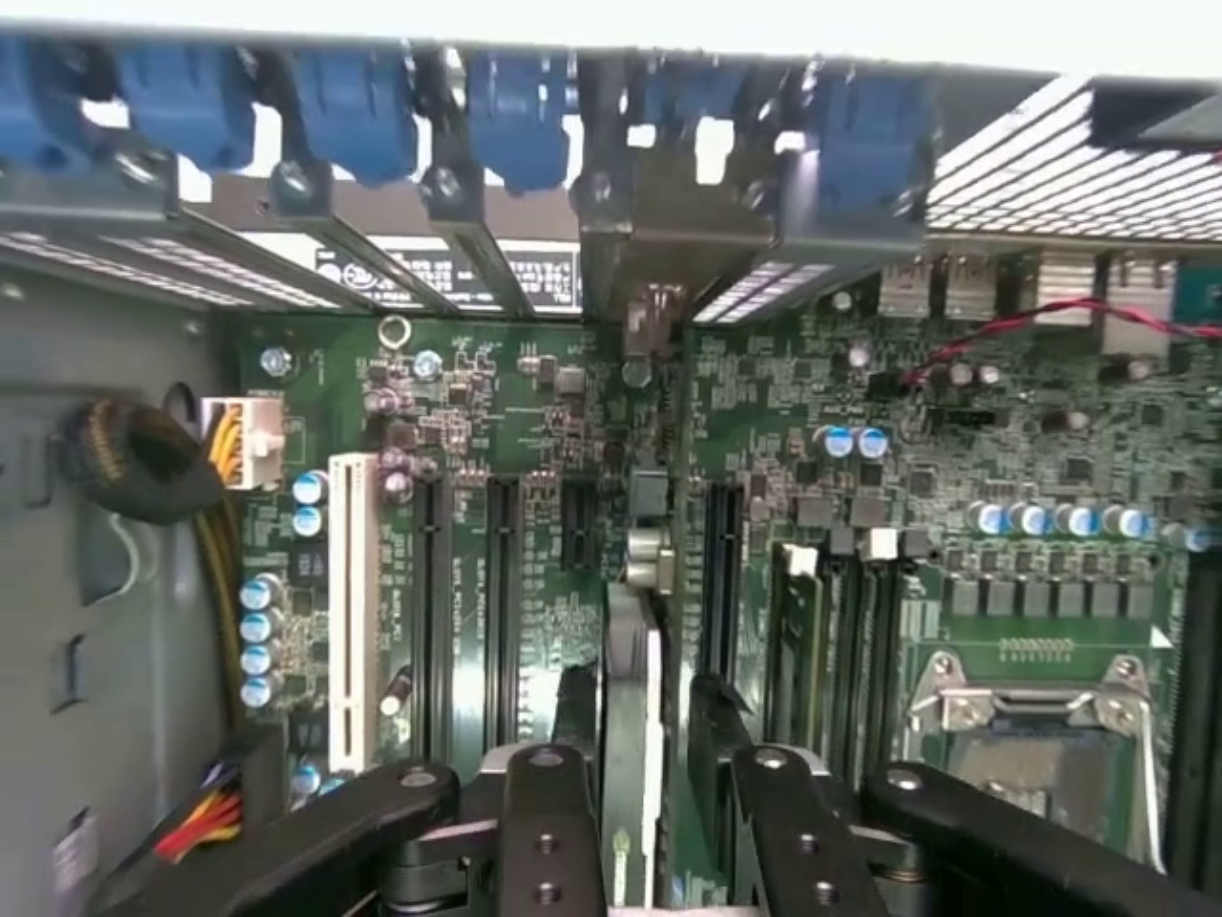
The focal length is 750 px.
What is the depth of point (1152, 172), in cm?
12.8
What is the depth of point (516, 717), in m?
0.216
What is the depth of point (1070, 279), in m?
0.184
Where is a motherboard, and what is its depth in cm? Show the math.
Location: (930, 572)
Opposite edges: (244, 595), (1184, 589)
Apparent size = sqrt((1184 - 244)^2 + (595 - 589)^2) = 940 px
True size ≈ 27.2 cm
Depth = focal length * true size / apparent size = 750 * 27.2 / 940 = 21.7 cm
